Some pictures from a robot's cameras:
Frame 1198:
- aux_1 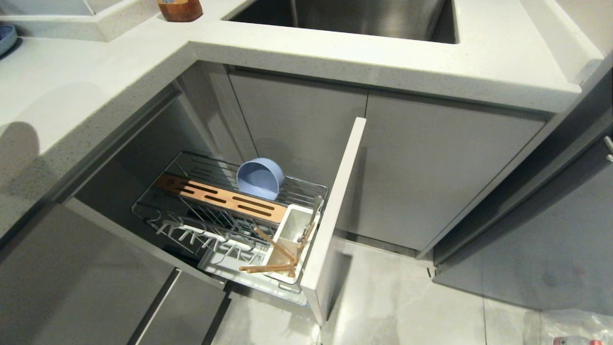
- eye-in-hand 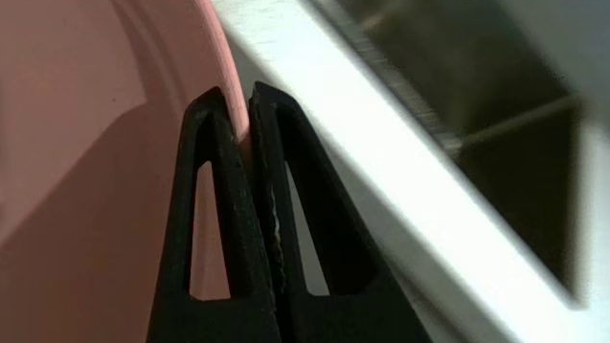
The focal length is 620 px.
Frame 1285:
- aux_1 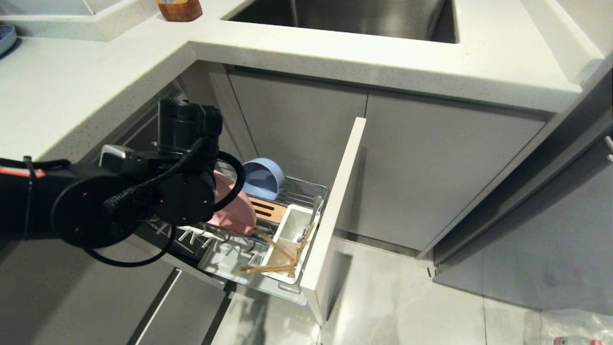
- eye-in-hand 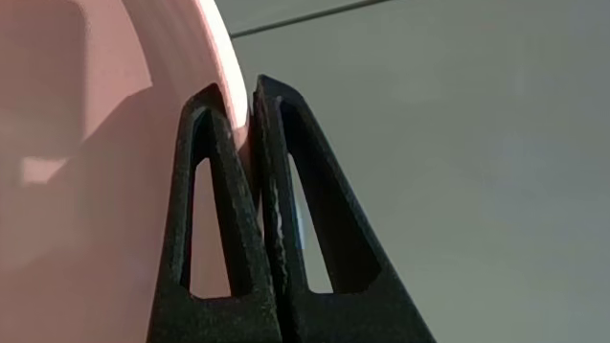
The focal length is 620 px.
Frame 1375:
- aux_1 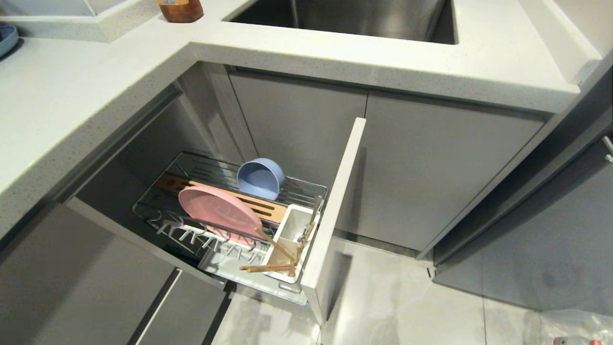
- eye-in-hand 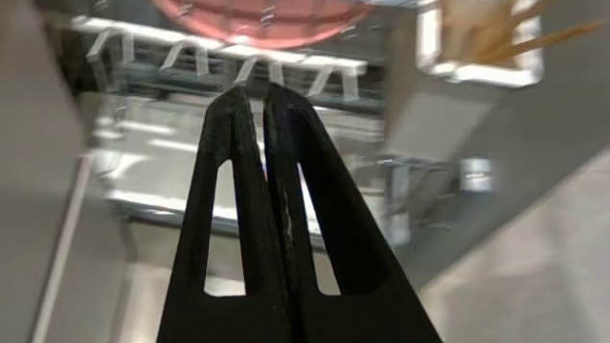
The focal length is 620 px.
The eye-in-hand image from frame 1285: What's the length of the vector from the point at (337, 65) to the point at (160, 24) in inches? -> That's roughly 10.8 inches.
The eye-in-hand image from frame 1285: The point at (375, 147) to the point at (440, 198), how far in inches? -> Roughly 2.0 inches.
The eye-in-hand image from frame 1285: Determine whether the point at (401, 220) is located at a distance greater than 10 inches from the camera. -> yes
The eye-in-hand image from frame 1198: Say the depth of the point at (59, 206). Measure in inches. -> It's 6.5 inches away.
